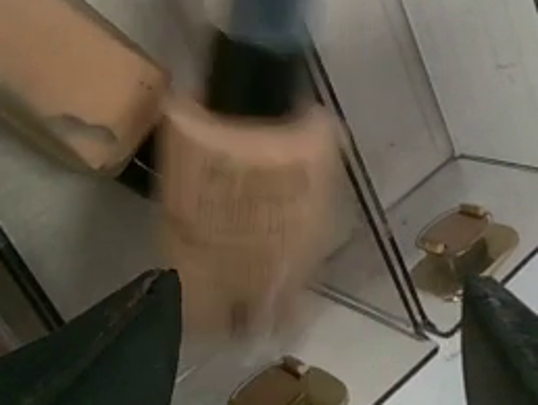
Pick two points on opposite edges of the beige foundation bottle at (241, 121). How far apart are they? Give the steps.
Actual size ~ 3.7 cm
Opposite edges: (163, 127), (329, 116)
Size in the image = sqrt((329 - 163)**2 + (127 - 116)**2) = 166 px
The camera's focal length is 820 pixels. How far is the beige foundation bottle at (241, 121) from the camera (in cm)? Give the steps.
Depth = focal length * actual size / size in the image = 820 * 3.7 / 166 = 18.3 cm
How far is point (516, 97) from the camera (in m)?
0.269
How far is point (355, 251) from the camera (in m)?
0.277
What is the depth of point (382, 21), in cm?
28.2
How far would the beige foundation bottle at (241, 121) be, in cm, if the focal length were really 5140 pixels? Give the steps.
Depth = focal length * actual size / size in the image = 5140 * 3.7 / 166 = 114.6 cm
